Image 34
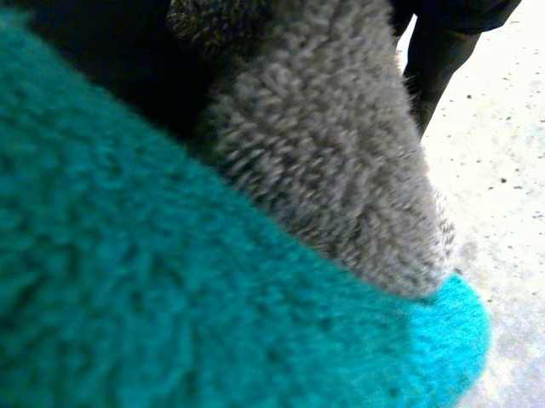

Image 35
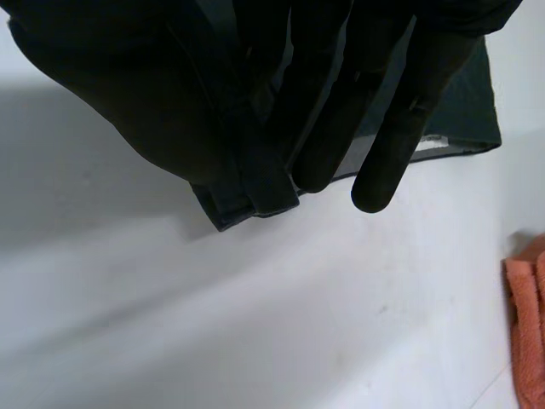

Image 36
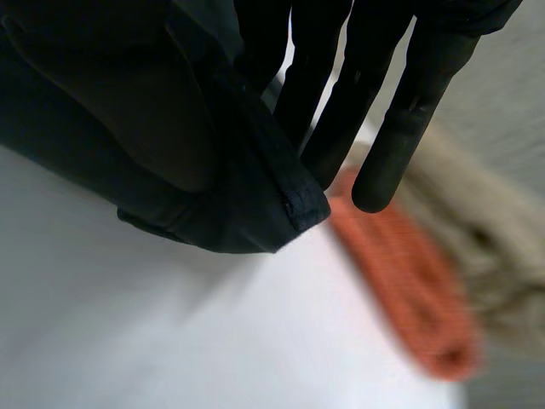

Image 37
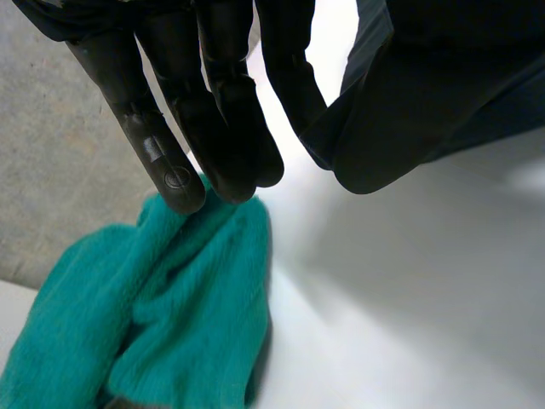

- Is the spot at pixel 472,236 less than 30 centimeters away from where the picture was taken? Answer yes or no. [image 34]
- No
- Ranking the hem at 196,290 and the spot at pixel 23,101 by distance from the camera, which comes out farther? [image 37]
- The spot at pixel 23,101
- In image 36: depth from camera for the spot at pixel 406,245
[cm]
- ~26.8 centimeters
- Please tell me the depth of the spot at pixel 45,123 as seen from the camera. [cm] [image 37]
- ~50.0 centimeters
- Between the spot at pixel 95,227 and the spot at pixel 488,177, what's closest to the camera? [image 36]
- The spot at pixel 95,227
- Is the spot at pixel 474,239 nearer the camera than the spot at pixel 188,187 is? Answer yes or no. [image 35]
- No
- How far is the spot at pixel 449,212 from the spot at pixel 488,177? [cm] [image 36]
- ~3.4 centimeters
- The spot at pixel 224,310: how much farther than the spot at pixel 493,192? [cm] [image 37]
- ~7.6 centimeters
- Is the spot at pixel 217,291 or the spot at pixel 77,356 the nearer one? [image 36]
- The spot at pixel 77,356
